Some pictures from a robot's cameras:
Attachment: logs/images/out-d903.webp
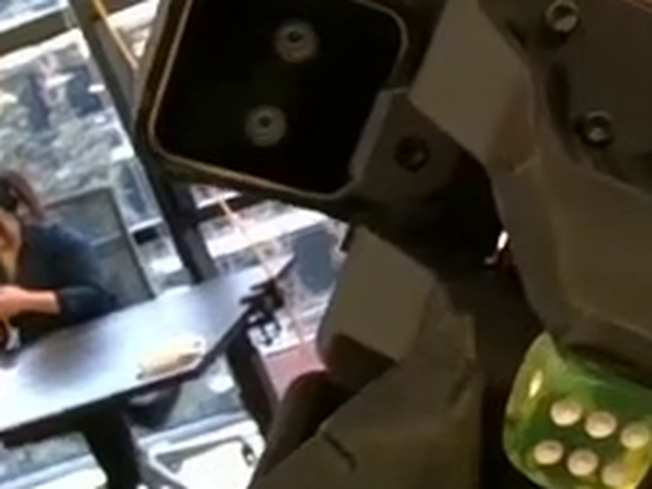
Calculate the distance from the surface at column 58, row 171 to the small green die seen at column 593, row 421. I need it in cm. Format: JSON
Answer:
{"result_cm": 340}
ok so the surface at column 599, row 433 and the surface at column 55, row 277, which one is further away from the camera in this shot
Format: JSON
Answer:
{"result": "surface at column 55, row 277"}
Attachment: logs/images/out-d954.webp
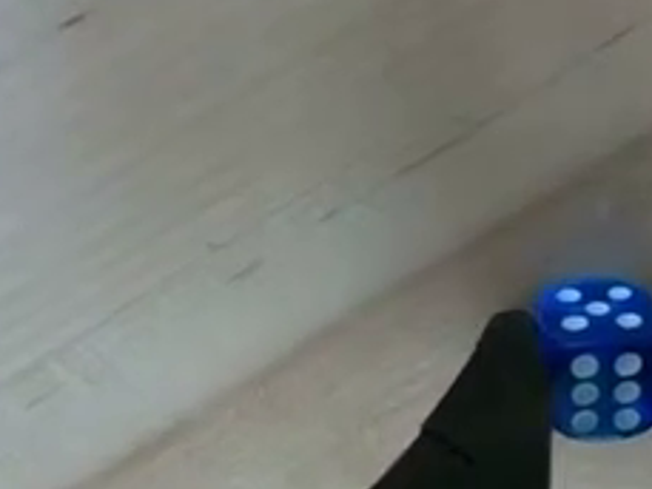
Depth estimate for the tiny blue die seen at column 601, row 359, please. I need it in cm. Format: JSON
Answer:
{"result_cm": 9}
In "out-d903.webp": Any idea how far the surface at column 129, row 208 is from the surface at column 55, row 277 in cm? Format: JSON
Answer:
{"result_cm": 41}
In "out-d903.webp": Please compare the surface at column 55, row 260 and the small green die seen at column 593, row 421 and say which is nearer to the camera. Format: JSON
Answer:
{"result": "small green die seen at column 593, row 421"}
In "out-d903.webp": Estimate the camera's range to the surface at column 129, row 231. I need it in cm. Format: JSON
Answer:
{"result_cm": 336}
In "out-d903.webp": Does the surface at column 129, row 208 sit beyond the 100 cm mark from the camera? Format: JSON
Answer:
{"result": true}
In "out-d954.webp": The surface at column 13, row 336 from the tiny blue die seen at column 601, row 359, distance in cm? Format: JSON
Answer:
{"result_cm": 7}
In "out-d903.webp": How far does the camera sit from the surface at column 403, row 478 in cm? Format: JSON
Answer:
{"result_cm": 7}
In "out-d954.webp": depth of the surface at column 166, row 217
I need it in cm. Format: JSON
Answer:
{"result_cm": 11}
